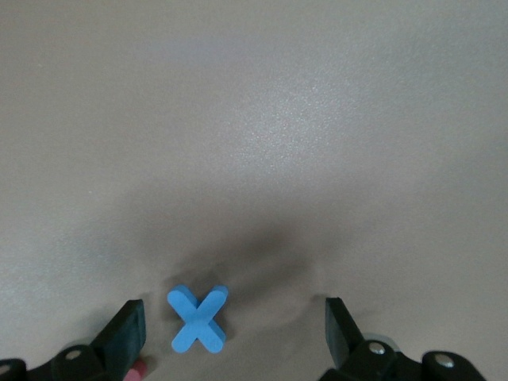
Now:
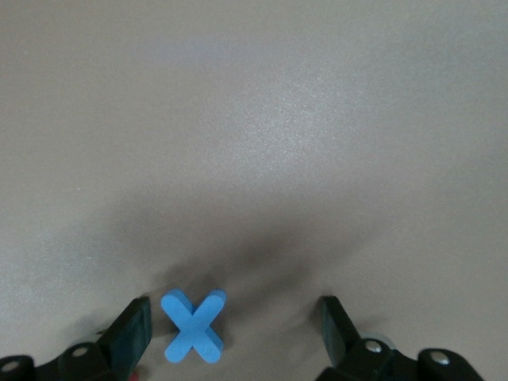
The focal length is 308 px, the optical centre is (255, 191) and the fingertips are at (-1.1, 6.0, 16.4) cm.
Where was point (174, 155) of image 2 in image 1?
[178, 161]
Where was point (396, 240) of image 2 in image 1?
[386, 238]
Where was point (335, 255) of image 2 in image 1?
[329, 253]
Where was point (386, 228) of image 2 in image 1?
[377, 227]
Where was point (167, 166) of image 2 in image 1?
[172, 170]
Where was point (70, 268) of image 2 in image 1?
[83, 266]
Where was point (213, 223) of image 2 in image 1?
[216, 223]
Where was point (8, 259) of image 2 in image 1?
[25, 258]
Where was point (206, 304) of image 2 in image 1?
[209, 299]
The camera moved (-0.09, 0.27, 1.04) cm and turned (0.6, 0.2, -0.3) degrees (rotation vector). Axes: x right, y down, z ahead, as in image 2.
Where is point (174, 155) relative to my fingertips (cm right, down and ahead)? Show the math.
Same point in image 1: (178, 161)
Lens distortion: small
Corrected for the turn = (178, 161) rotated by (-0.6, -0.2, 0.3) degrees = (177, 164)
Shift in y = 164 - 155 = 9 px, too small to triangulate
Depth by eye ~ 14.5 cm
Right of the camera = (x - centre x) * depth / focal length = (174 - 255) * 14.5 / 308 = -3.8 cm
Down from the camera = (y - centre y) * depth / focal length = (155 - 191) * 14.5 / 308 = -1.7 cm
From the fingertips = (right, down, depth) - fingertips = (-3.8, -1.7, 14.5) - (-1.1, 6.0, 16.4) = (-2.7, -7.7, -1.9) cm
Between the fingers? no
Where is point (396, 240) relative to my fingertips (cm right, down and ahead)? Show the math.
Same point in image 1: (386, 238)
Lens distortion: small
Corrected for the turn = (386, 238) rotated by (-0.6, -0.2, 0.3) degrees = (385, 242)
Shift in x = 385 - 396 = -11 px
Pixels from centre = 385 - 255 = 130 px
Depth = (focal length * move right - pixels from centre * move ahead) / shift = (308 * (-0.09) - 130 * 1.04) / (-11) = (-27.72 - 135.2) / (-11) = -162.92 / (-11) = 14.8 cm
Right of the camera = (x - centre x) * depth / focal length = (396 - 255) * 14.8 / 308 = 6.8 cm
Down from the camera = (y - centre y) * depth / focal length = (240 - 191) * 14.8 / 308 = 2.4 cm
From the fingertips = (right, down, depth) - fingertips = (6.8, 2.4, 14.8) - (-1.1, 6.0, 16.4) = (7.9, -3.6, -1.6) cm
Between the fingers? no
